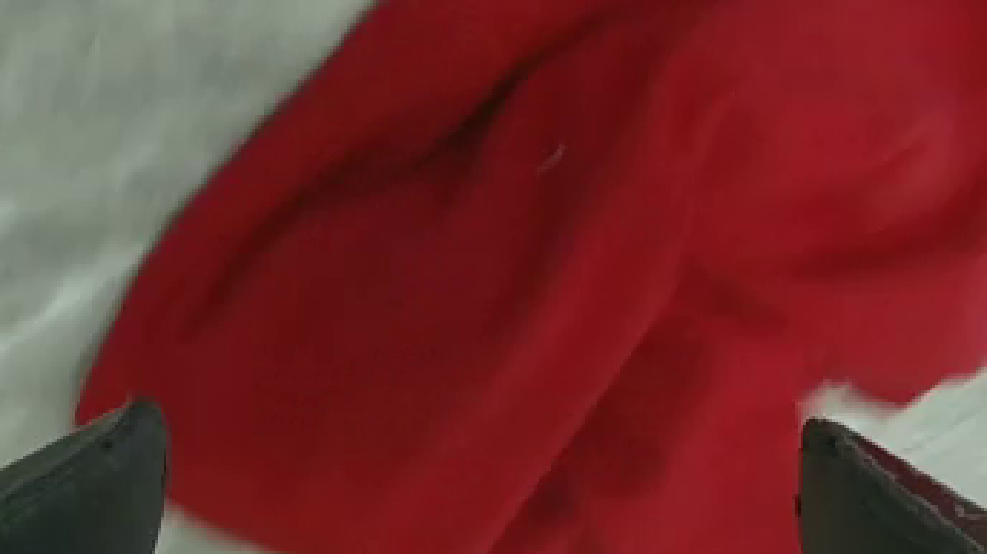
To be level with the red cloth at pixel 678,147, the gripper must still advance 11.7cm.
Taken left-right from the claw, the red cloth at pixel 678,147 is located 4.1cm right.
